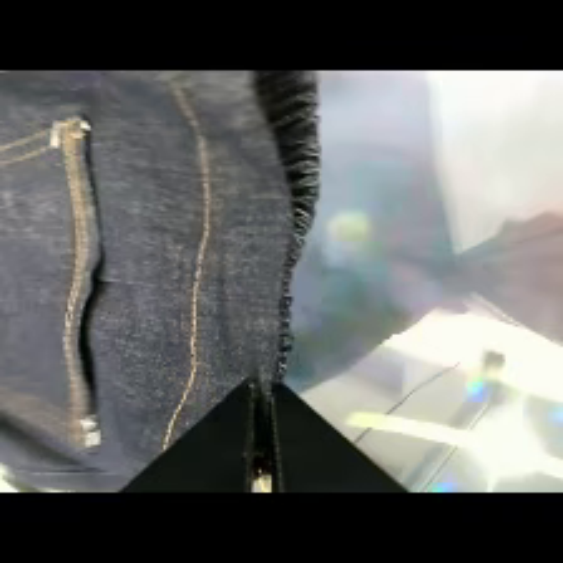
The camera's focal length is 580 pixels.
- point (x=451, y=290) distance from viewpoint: 0.204 m.
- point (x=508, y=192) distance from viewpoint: 0.184 m.
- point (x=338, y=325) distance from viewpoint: 0.237 m.
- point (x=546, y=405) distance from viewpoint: 0.196 m.
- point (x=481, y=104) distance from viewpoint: 0.181 m.
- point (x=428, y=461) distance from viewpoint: 0.230 m.
